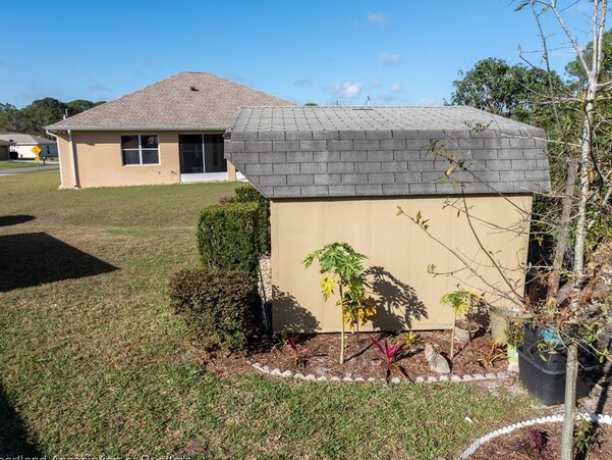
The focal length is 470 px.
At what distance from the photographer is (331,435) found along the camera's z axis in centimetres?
415

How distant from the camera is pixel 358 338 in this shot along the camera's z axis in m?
6.12

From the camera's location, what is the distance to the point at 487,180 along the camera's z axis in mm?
5873

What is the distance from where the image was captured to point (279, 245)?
232 inches

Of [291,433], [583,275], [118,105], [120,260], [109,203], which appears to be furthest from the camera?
[118,105]

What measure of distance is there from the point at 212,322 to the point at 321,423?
70.1 inches

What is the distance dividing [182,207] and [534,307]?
15.4m

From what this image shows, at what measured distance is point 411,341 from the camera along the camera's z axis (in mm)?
5880

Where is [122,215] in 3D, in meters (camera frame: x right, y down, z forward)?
(-6.20, -0.48, 15.85)

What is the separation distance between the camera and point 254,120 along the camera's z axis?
703 centimetres

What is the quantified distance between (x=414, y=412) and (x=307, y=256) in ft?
7.29

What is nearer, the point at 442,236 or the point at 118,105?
the point at 442,236

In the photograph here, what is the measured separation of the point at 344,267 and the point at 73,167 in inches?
831

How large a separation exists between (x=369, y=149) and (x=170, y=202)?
14012 mm

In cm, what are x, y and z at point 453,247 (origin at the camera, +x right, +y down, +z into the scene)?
(193, 23, 609)

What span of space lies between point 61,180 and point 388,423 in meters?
23.4

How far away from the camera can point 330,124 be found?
670 cm

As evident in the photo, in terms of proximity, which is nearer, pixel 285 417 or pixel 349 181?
pixel 285 417

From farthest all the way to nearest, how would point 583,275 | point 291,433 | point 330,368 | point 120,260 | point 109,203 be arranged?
point 109,203
point 120,260
point 330,368
point 291,433
point 583,275

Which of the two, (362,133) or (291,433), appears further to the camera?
(362,133)

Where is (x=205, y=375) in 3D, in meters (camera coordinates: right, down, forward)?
(-1.12, 1.62, 5.21)

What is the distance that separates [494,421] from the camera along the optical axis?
4.34m

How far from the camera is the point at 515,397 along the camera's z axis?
4.76m
